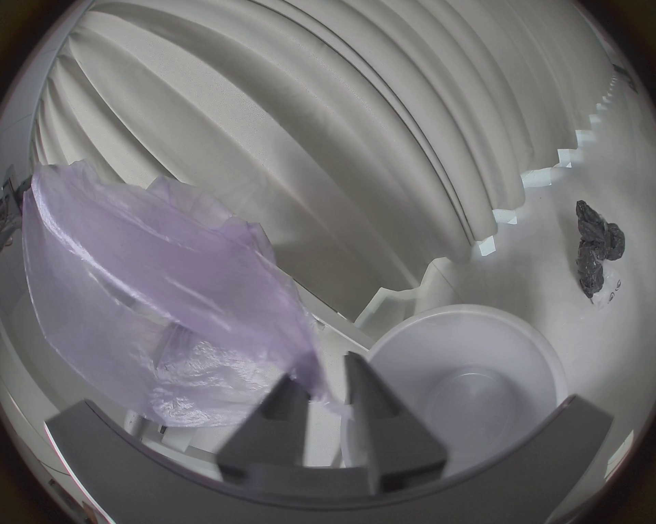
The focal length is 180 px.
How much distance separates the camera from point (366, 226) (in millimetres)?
386

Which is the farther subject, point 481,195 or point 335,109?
point 481,195

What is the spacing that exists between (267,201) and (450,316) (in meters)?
0.42

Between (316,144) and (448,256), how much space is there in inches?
16.83

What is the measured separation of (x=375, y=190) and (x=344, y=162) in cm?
9.1

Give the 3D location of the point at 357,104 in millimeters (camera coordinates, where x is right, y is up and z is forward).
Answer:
(50, 271, 238)

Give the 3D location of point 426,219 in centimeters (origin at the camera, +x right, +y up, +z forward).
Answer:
(23.1, 10.0, 37.5)

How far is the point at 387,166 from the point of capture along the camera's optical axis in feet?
1.05

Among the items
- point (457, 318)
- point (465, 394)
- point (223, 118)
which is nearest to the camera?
point (457, 318)

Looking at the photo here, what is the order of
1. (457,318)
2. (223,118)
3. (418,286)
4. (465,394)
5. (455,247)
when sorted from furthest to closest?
1. (418,286)
2. (455,247)
3. (223,118)
4. (465,394)
5. (457,318)

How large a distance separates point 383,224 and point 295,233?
0.22 metres

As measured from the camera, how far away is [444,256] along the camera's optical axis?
0.45 meters

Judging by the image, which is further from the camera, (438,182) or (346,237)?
(346,237)

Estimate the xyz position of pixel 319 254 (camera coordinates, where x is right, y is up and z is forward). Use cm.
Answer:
(-2.3, 2.2, 48.3)

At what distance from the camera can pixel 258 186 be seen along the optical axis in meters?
0.38

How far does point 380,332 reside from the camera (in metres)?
0.50

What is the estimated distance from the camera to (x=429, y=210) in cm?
34.6

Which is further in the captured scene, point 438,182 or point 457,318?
point 438,182

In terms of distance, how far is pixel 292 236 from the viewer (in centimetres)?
44.4

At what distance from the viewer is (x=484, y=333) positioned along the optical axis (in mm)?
147

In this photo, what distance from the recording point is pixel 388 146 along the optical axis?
281 mm

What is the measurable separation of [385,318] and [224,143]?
2.123 feet

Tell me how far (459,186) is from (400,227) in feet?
0.57
